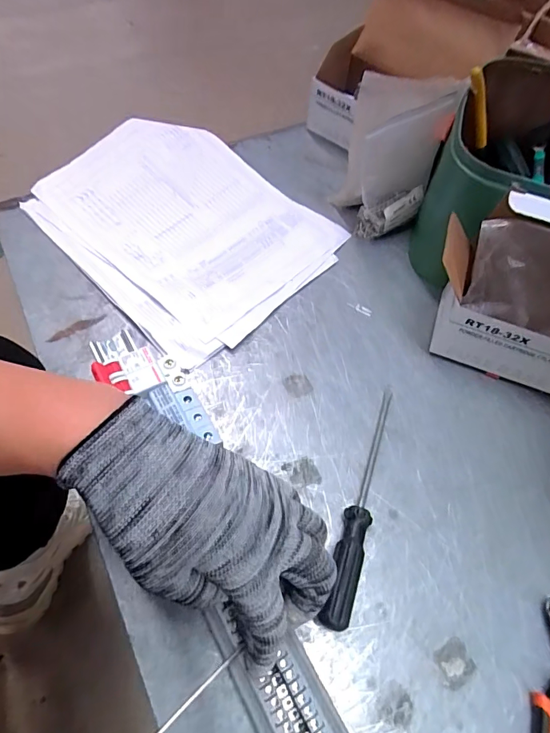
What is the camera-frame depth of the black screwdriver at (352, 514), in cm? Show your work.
Edges: (389, 391), (331, 631)
True size across the line of sight: about 19.2 cm
Size in pixels = sqrt((389 - 331)^2 + (631 - 391)^2) = 247 px
Focal length: about 440 px
Distance = focal length * true size / size in pixels = 440 * 19.2 / 247 = 34.2 cm
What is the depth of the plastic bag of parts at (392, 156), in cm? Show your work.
Edges: (431, 78), (366, 238)
True size across the line of sight: about 17.9 cm
Size in pixels = sqrt((431 - 366)^2 + (238 - 78)^2) = 173 px
Distance = focal length * true size / size in pixels = 440 * 17.9 / 173 = 45.5 cm
